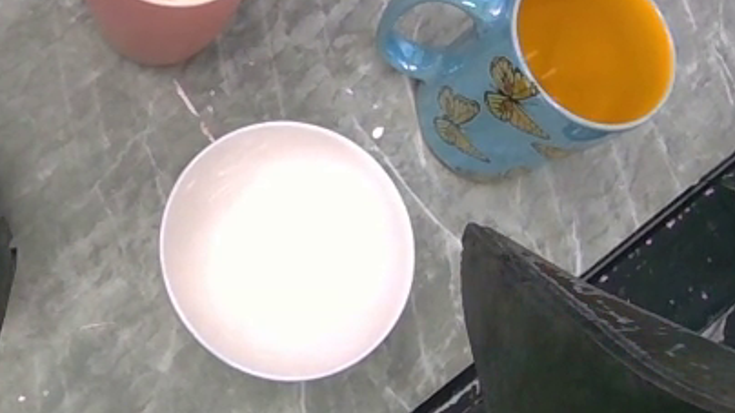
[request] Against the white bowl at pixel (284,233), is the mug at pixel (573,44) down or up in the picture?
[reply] up
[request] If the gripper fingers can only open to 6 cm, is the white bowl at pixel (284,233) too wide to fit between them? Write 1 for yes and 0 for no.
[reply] 1
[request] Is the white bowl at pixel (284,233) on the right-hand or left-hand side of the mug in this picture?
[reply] left
